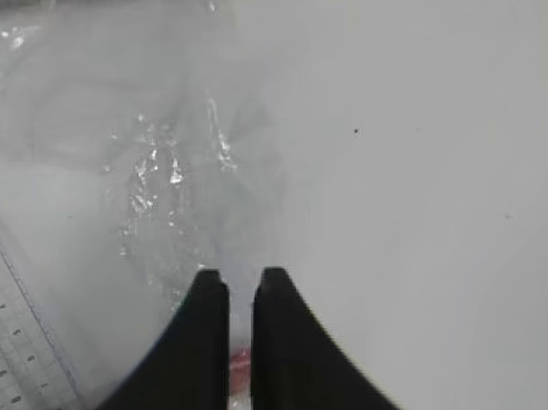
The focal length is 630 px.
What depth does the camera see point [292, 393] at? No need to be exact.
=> About 8 centimeters from the camera.
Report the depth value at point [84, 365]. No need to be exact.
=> Point [84, 365] sits about 22 centimeters away.
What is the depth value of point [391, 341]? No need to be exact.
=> About 24 centimeters from the camera.
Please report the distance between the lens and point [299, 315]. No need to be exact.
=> It's roughly 10 centimeters from the lens.
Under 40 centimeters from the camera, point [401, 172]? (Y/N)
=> Y
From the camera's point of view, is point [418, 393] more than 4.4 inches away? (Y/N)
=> Y
